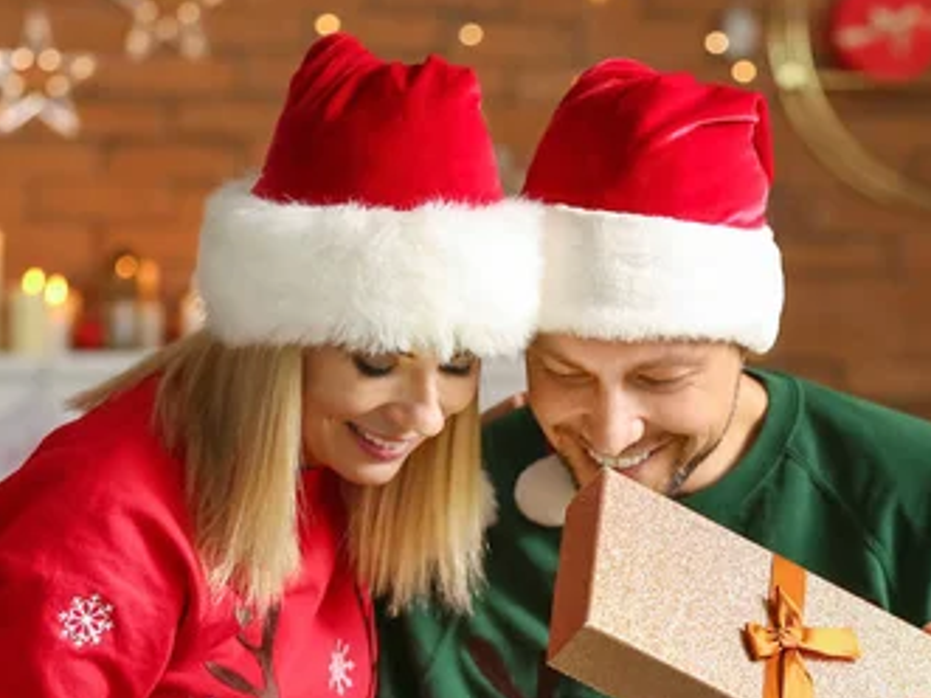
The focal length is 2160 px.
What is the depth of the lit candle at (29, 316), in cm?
477.3
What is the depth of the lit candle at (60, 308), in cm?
478.9
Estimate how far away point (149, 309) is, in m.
4.859
